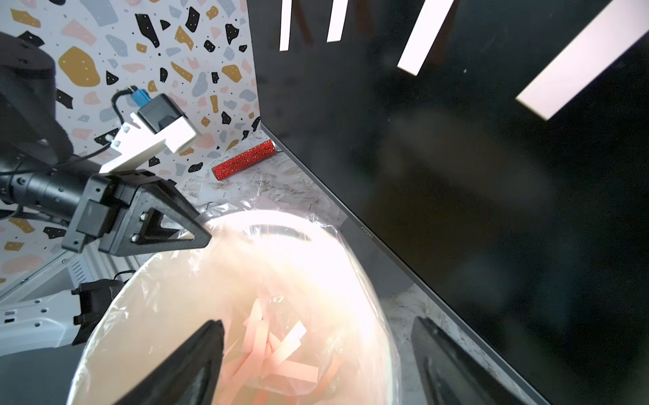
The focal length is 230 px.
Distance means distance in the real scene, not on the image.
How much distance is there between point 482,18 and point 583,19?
49mm

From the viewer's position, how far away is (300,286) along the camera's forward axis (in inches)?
12.68

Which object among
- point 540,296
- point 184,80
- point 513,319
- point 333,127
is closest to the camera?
point 540,296

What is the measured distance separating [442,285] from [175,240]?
0.310 metres

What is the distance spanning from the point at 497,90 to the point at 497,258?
0.137 meters

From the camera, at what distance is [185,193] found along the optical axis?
651 mm

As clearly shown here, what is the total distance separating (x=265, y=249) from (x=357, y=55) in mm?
232

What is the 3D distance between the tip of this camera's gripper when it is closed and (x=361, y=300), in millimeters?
118

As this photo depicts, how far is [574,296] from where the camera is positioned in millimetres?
174

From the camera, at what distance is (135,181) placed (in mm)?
217

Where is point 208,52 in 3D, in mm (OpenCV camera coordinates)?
(-290, -361, 591)

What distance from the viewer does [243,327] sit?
35.5 cm

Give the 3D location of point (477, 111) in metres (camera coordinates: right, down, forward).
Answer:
(0.120, -0.063, 0.173)

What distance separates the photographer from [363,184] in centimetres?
31.1

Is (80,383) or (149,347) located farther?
(149,347)

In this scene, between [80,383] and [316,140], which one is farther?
[316,140]

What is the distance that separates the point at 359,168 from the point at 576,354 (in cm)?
25.6

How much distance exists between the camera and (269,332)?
36.6 centimetres

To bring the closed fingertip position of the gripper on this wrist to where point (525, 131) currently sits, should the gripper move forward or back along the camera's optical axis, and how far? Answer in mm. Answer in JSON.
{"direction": "forward", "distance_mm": 61}

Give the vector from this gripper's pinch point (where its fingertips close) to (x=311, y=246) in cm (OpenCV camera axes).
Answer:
(-1.1, -0.3, 16.5)

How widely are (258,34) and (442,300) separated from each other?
0.437 metres

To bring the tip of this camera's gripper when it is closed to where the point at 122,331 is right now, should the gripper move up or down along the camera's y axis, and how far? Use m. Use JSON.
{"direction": "down", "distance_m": 0.065}

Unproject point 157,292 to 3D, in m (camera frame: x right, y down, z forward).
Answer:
(-0.172, 0.090, 0.240)

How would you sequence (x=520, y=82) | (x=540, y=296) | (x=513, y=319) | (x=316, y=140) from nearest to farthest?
(x=520, y=82) → (x=540, y=296) → (x=513, y=319) → (x=316, y=140)

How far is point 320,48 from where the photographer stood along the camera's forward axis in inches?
10.32

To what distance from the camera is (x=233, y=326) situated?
0.340 m

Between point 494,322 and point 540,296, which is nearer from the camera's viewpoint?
point 540,296
